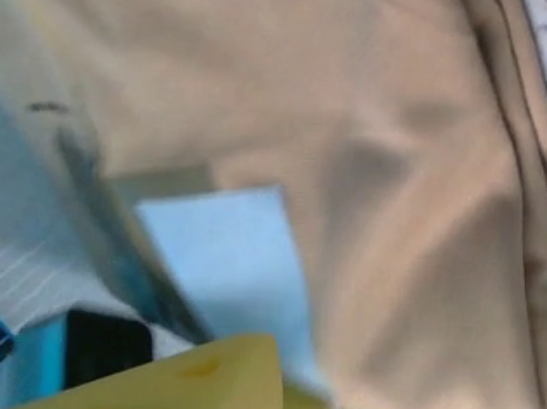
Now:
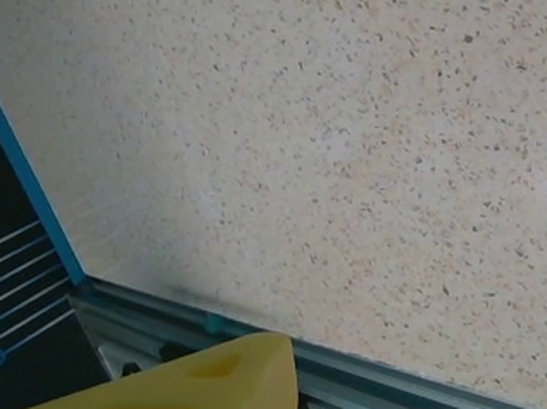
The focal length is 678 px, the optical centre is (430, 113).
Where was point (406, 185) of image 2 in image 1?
hidden
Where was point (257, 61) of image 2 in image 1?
hidden
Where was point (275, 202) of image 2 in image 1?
hidden
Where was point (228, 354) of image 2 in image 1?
on the gripper
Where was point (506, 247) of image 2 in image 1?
out of view
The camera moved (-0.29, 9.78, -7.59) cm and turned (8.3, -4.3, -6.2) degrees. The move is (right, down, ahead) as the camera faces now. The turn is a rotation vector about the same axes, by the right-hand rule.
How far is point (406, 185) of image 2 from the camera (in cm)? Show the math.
Same point in image 1: hidden, so can't triangulate
Estimated depth ≈ 31.9 cm
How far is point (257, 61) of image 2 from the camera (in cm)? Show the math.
Same point in image 1: hidden, so can't triangulate
Estimated depth ≈ 34.9 cm
